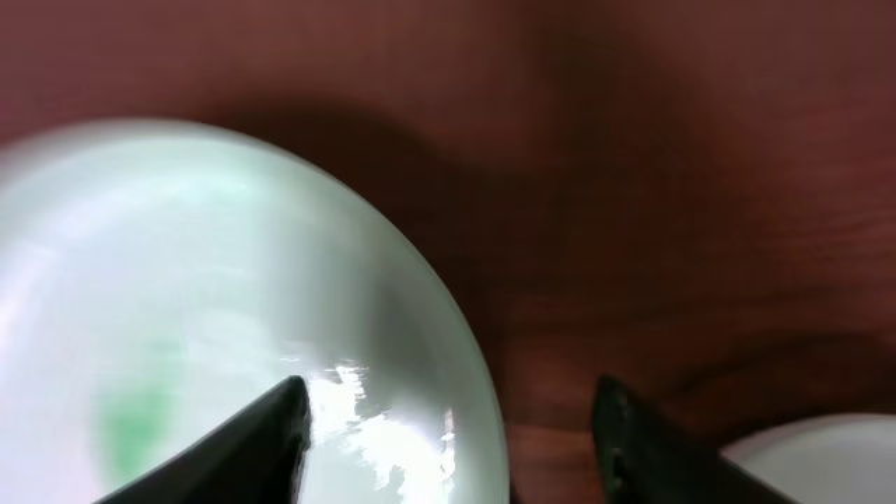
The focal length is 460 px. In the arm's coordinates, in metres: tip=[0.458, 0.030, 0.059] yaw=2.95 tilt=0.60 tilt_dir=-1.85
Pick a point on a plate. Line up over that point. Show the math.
Plate: pixel (210, 280)
Going straight down, the gripper lands at: (434, 383)
Offset right in the image ≈ -0.074 m
Offset up in the image ≈ 0.033 m
Image right, in the arm's axes = (cos(yaw), sin(yaw)) = (cos(2.95), sin(2.95)) = (-0.982, 0.190)
Image up, in the arm's axes = (-sin(yaw), cos(yaw)) = (-0.190, -0.982)
Move = offset right × image right + offset up × image up = -0.074 × (-0.982, 0.190) + 0.033 × (-0.190, -0.982) = (0.066, -0.046) m
Goal = tip + move = (0.458, 0.030) + (0.066, -0.046) = (0.524, -0.016) m
Length of the move = √(0.066² + (-0.046)²) = 0.080 m
Lined up to begin with (within 0.02 m)? 0.080 ≥ 0.02, so no
